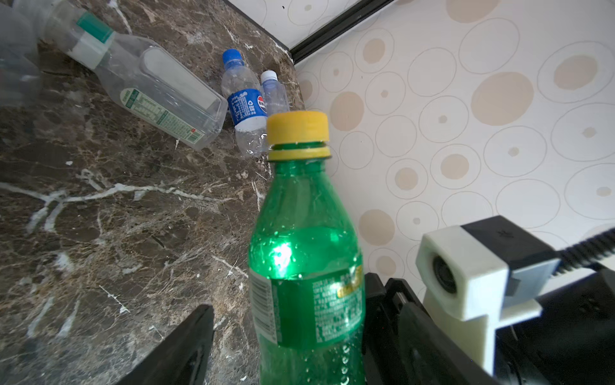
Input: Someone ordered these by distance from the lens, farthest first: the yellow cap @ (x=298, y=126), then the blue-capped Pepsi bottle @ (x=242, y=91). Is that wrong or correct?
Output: Wrong.
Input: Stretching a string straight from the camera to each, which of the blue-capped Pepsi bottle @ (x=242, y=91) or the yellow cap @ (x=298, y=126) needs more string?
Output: The blue-capped Pepsi bottle.
